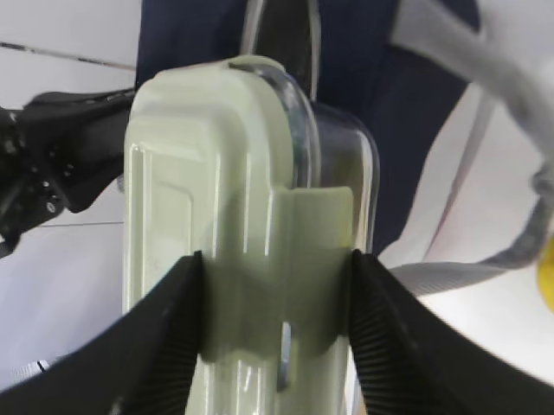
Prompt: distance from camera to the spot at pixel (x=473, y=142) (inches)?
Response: Approx. 13.0 in

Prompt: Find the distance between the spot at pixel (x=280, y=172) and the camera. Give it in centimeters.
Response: Approx. 9.6 cm

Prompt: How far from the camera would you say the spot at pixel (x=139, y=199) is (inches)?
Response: Approx. 5.7 in

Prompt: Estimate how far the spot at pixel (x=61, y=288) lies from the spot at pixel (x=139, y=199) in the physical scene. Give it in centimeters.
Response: Approx. 113.3 cm

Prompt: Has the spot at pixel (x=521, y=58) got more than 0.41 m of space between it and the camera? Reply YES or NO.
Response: NO

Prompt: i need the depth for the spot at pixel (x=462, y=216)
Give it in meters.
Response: Approx. 0.337 m

